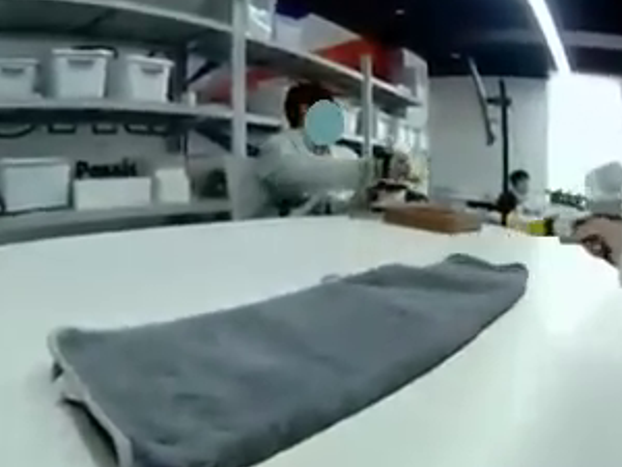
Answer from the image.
1. I want to know how far the point at (x=384, y=385) is from the camera. (in meters)
0.28 m.
2. I want the depth gap: how far behind the point at (x=479, y=229) is the point at (x=198, y=63)? (in meters)
1.52 m.
3. Are the camera and the point at (x=106, y=9) separated by more than 3.2 m? (Y/N)
N.
4. Which one is closer up, the point at (x=171, y=92) or the point at (x=496, y=169)?
The point at (x=171, y=92).
5. Depth reading at the point at (x=112, y=337)? (in meters)
0.27 m.
